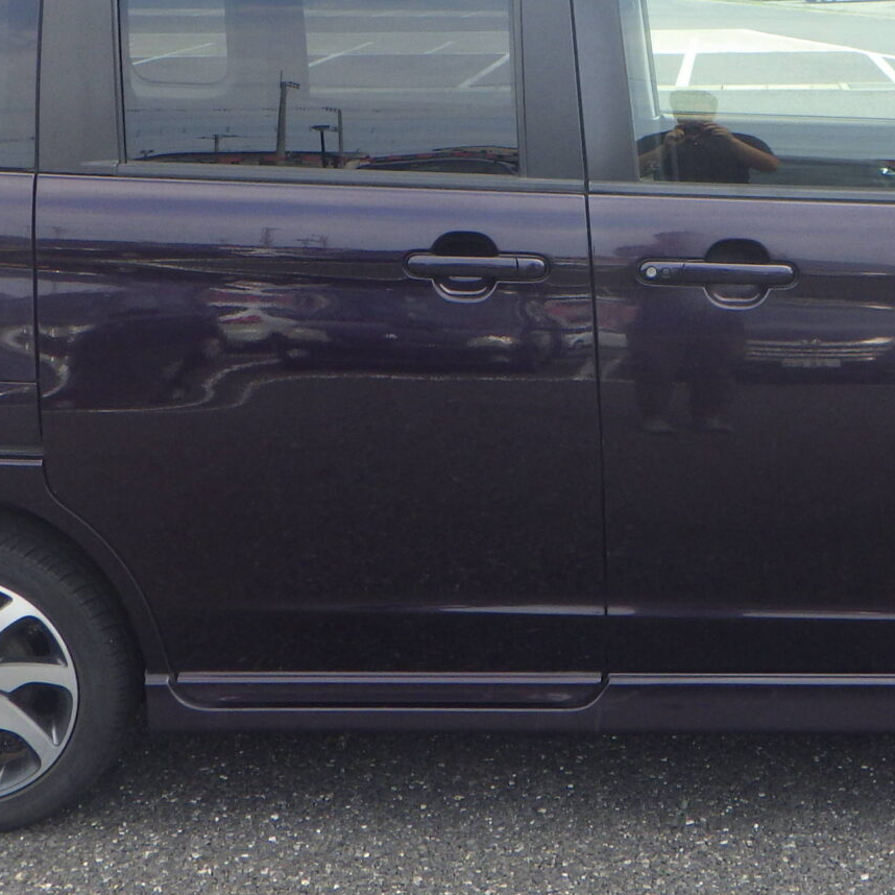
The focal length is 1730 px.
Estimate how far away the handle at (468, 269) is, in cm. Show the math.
Edge pixels: (406, 267), (547, 268)
True span ≈ 21.9 cm
Span in the image = sqrt((547 - 406)^2 + (268 - 267)^2) = 141 px
Depth = focal length * true span / span in the image = 1730 * 21.9 / 141 = 268.7 cm
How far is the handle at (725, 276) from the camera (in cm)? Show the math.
Edge pixels: (638, 272), (795, 276)
True span ≈ 24.4 cm
Span in the image = sqrt((795 - 638)^2 + (276 - 272)^2) = 157 px
Depth = focal length * true span / span in the image = 1730 * 24.4 / 157 = 268.9 cm
